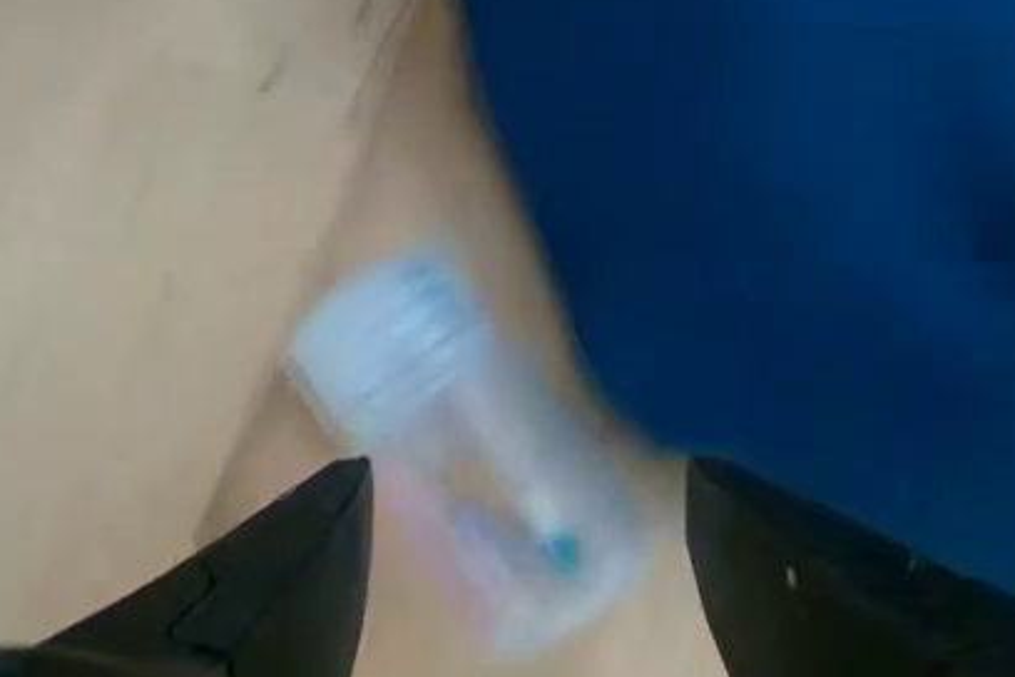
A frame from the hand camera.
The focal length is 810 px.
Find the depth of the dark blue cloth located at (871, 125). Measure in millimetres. Somewhere near 101 mm.
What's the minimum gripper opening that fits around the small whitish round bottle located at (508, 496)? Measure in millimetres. That'd be about 37 mm.
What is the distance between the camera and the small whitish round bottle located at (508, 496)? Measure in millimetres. The camera is 150 mm from the small whitish round bottle located at (508, 496).
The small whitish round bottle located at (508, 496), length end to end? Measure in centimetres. I'd say 7.7 cm.
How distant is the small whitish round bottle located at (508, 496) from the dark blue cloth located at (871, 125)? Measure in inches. roughly 3.3 in
